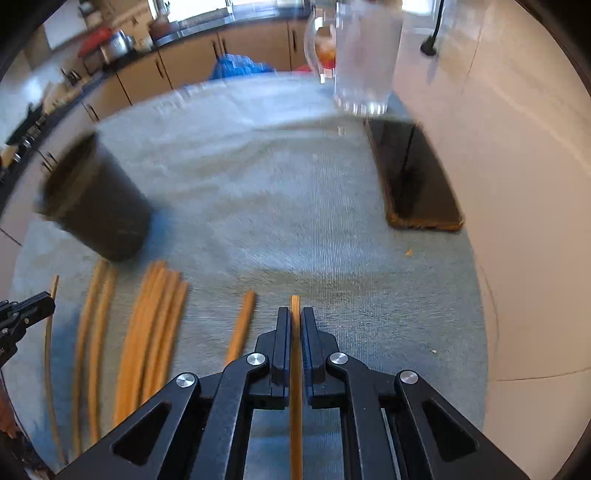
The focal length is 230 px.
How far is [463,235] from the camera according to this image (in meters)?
0.163

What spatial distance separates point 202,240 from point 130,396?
0.475ft

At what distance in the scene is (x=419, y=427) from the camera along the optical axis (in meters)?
0.042

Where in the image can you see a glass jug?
(366, 55)

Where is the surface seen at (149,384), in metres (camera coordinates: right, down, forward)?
(-0.104, 0.096, 0.123)

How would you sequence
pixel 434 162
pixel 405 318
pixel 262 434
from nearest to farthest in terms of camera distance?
pixel 262 434 < pixel 405 318 < pixel 434 162

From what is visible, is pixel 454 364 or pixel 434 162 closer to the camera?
pixel 454 364

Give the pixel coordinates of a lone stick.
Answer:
[242,325]

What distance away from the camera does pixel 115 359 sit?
0.429 ft

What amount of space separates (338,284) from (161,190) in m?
0.193

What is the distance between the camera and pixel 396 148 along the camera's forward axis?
7.88 inches

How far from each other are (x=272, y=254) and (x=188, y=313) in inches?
2.96

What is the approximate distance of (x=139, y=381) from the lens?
0.404ft

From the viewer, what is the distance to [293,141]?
217 mm

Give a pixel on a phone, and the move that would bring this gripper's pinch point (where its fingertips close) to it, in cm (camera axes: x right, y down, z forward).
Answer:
(417, 177), offset (11.9, -11.0, 5.2)

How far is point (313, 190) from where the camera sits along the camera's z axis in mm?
187

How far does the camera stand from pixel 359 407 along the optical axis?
0.176ft

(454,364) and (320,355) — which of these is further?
(454,364)

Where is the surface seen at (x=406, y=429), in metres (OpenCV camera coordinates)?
(0.035, 0.053, 0.047)

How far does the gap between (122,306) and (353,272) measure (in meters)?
0.190
